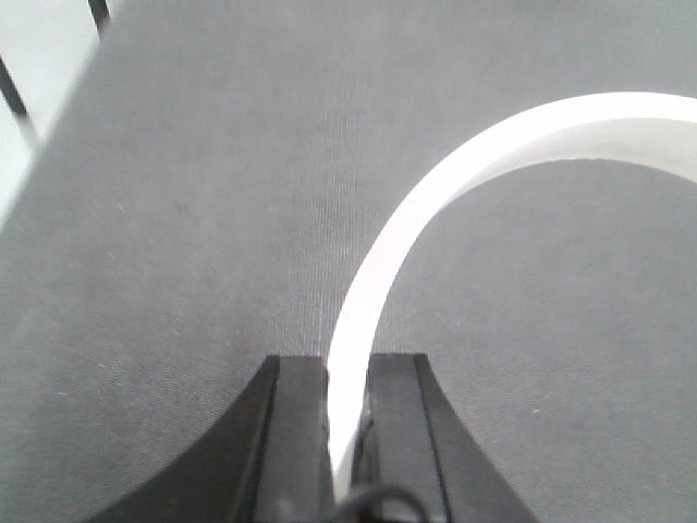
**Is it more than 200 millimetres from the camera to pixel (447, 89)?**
yes

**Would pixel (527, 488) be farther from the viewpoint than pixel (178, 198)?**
no

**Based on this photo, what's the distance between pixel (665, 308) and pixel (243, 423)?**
They're about 382 millimetres apart.

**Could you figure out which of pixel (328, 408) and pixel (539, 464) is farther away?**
My answer is pixel (539, 464).

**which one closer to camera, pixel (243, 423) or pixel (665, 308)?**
Pixel (243, 423) is closest.

